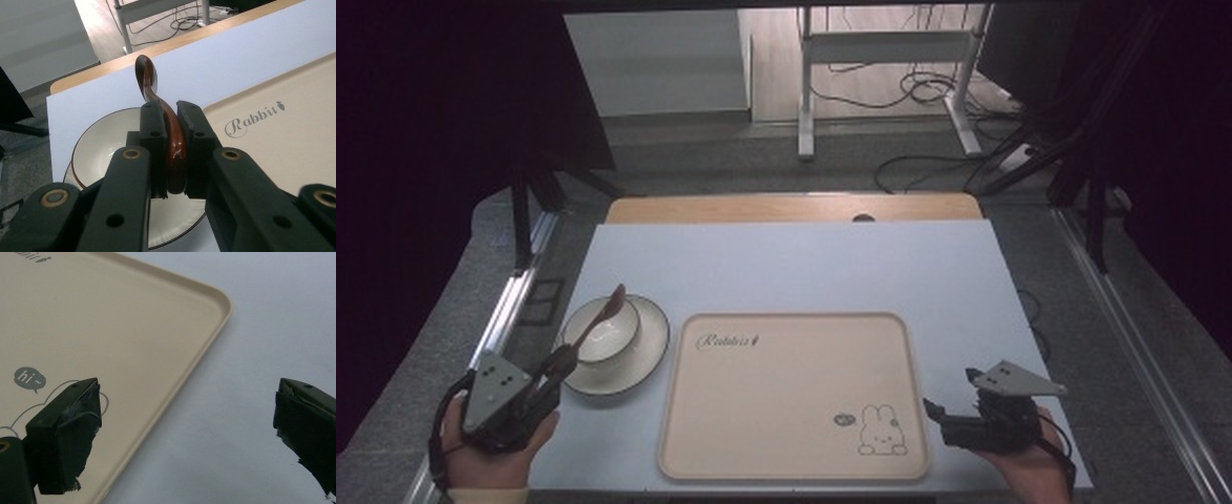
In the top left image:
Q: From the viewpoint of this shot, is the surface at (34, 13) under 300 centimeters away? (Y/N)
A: Y
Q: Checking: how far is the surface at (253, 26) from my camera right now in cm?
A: Somewhere near 54.3 centimeters.
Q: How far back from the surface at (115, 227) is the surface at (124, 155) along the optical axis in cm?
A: by 2.3 centimeters
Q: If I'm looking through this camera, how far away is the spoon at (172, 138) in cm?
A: I'd say 9.6 centimeters.
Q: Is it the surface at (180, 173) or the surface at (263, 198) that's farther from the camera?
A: The surface at (180, 173) is further away.
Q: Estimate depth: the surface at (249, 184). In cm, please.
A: About 6.5 centimeters from the camera.
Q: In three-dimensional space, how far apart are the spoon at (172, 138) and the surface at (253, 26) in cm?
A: Approximately 54.3 centimeters.
